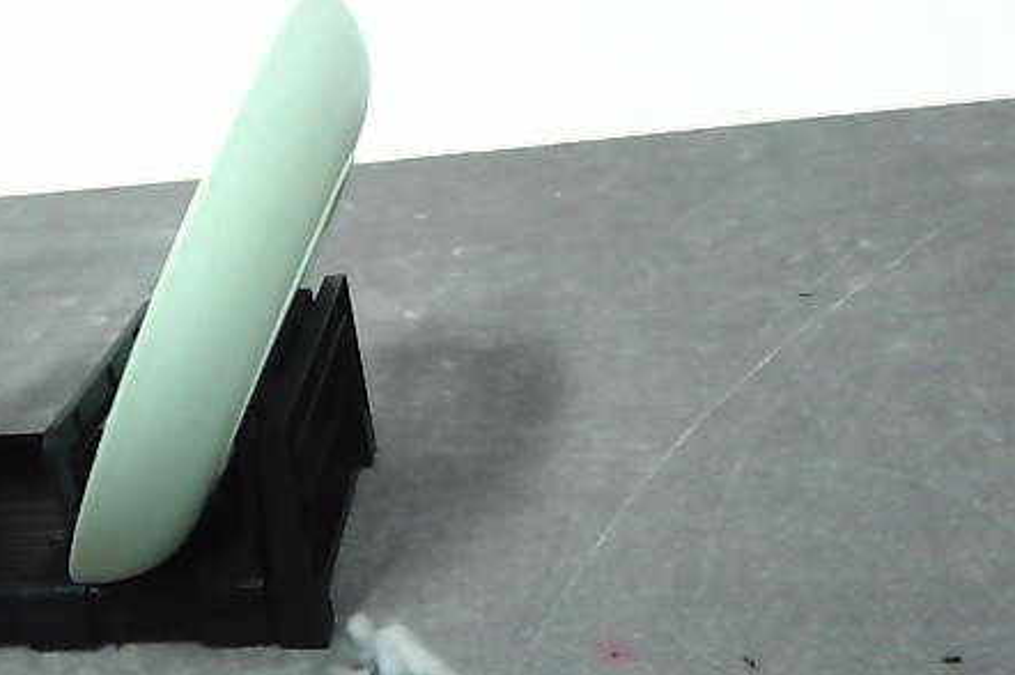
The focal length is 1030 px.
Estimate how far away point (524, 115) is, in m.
0.742
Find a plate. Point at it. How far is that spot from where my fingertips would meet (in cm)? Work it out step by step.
Where the fingertips would meet: pixel (375, 653), depth ≈ 13.4 cm
Plate: pixel (258, 214), depth ≈ 24.4 cm
Ahead = object depth - fingertip depth = 24.4 - 13.4 = 11.0 cm
Right of the fingertips ≈ -2.8 cm
Down from the fingertips ≈ -8.2 cm
Distance = sqrt(ahead^2 + right^2 + down^2) = sqrt(11.0^2 + (-2.8)^2 + (-8.2)^2) = 14.0 cm
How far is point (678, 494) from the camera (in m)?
0.370
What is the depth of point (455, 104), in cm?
74.6
